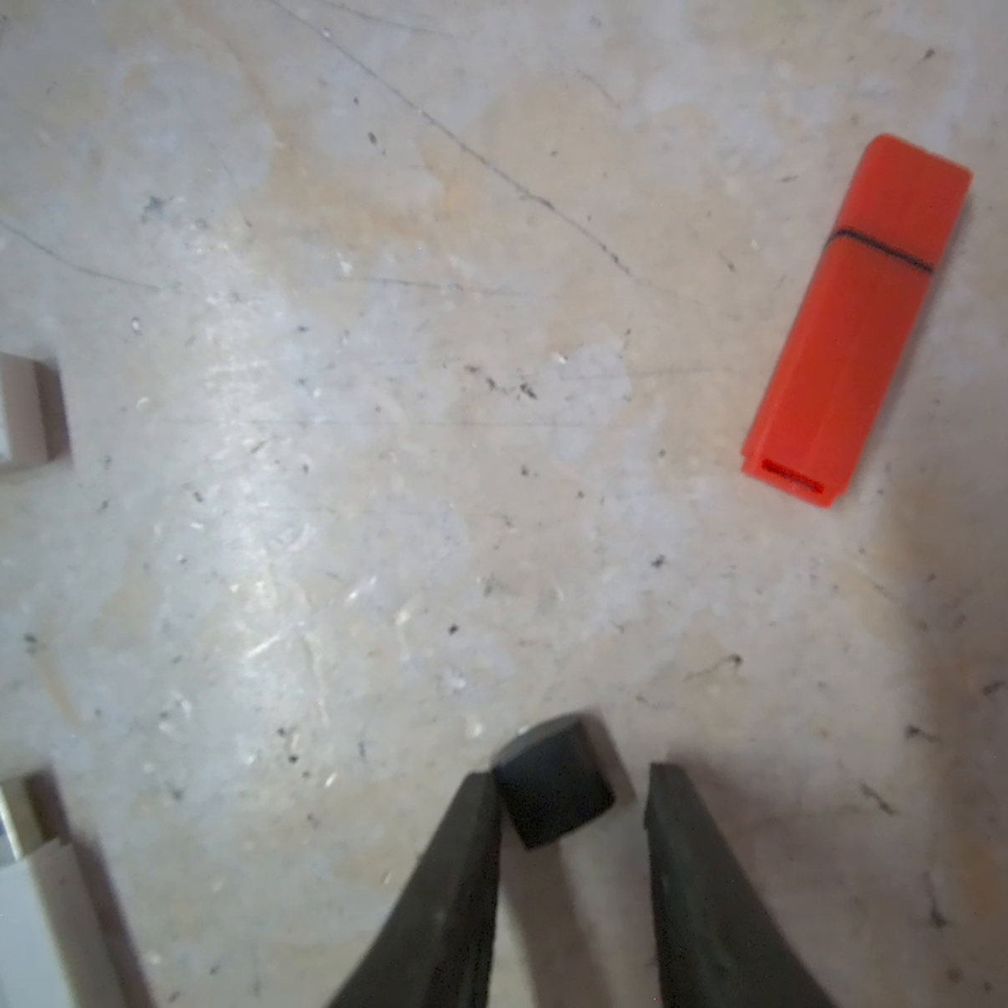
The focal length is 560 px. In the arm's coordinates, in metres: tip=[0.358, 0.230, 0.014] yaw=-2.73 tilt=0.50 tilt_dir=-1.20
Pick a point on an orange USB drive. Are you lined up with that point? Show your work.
Orange USB drive: at (907, 191)
Going straight down, the gripper lands at: (571, 818)
Gap right in the image ≈ 0.054 m
Gap up in the image ≈ 0.098 m
Image right, in the arm's axes = (cos(yaw), sin(yaw)) = (cos(-2.73), sin(-2.73)) = (-0.916, -0.400)
Image up, in the arm's axes = (-sin(yaw), cos(yaw)) = (0.400, -0.916)
Move = gap right × image right + gap up × image up = 0.054 × (-0.916, -0.400) + 0.098 × (0.400, -0.916) = (-0.010, -0.111) m
New position = tip + move = (0.358, 0.230) + (-0.010, -0.111) = (0.348, 0.119) m
Length of the move = √((-0.010)² + (-0.111)²) = 0.111 m
Lined up (within 0.02 m)? 0.111 ≥ 0.02, so no
